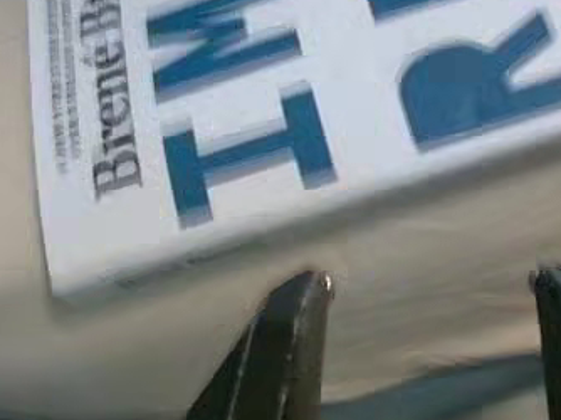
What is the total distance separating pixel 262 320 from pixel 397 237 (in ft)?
0.284

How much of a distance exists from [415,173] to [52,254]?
8.9cm

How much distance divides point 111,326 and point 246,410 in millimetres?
114

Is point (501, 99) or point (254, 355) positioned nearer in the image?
point (254, 355)

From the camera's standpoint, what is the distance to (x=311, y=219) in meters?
0.163

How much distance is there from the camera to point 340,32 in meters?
0.171

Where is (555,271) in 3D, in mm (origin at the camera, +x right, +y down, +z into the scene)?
(43, 10, 102)

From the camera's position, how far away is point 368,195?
160 millimetres

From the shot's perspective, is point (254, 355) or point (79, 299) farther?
point (79, 299)

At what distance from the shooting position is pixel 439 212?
16.4 cm

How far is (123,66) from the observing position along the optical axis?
0.603 feet

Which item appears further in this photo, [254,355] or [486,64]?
[486,64]

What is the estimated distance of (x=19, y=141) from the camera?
0.185 m

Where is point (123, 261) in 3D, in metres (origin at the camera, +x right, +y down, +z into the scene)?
(-0.037, 0.012, 0.170)

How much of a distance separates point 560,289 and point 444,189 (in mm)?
69

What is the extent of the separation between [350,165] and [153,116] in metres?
0.052

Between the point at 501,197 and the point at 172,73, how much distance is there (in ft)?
0.291

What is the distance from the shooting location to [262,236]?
166 millimetres

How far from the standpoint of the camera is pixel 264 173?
16.5cm

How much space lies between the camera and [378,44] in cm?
16.7

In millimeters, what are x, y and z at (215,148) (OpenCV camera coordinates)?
(-15, -15, 170)
